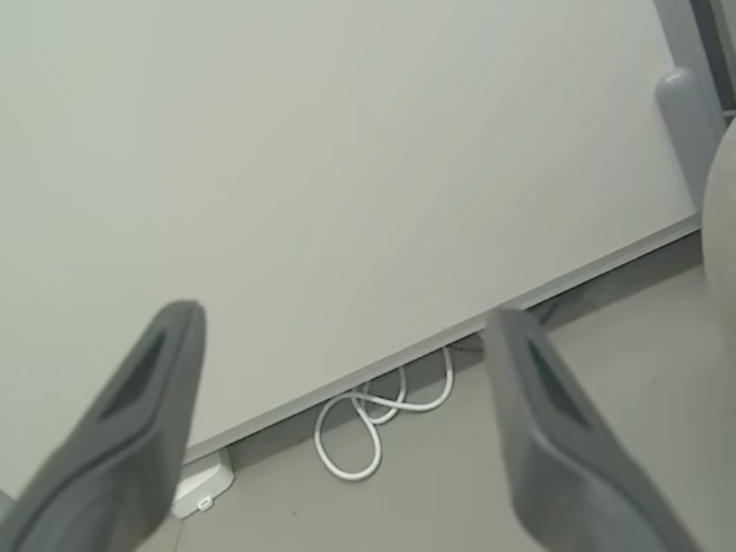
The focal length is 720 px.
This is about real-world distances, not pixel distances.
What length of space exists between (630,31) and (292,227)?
38.1cm

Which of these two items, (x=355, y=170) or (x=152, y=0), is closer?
(x=152, y=0)

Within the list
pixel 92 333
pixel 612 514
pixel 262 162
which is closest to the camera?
pixel 612 514

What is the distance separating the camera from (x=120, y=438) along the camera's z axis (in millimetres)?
80

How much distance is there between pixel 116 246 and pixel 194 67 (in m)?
0.216

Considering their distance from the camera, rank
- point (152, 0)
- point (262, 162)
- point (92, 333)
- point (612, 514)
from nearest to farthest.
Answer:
point (612, 514)
point (152, 0)
point (262, 162)
point (92, 333)

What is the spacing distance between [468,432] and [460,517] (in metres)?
0.114

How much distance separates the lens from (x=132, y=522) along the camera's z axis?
0.080 m

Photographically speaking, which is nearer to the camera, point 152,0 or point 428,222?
point 152,0

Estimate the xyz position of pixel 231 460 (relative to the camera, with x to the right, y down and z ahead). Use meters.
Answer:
(-0.192, 0.258, 0.989)

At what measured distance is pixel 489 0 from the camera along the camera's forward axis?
2.141 feet

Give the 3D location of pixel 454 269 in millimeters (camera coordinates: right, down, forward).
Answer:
(95, -8, 797)

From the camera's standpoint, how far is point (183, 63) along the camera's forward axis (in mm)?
666

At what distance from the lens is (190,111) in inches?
27.16

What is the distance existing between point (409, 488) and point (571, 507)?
746mm

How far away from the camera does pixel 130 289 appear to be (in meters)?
0.788

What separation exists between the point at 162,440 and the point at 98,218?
0.711 metres

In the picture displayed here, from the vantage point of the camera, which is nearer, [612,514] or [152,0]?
[612,514]

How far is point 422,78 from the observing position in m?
0.684

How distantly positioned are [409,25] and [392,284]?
10.98 inches

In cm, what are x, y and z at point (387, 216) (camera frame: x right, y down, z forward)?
(2.0, -6.3, 75.9)

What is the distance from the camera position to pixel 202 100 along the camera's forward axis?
0.684 metres

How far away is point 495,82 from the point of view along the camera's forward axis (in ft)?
2.269
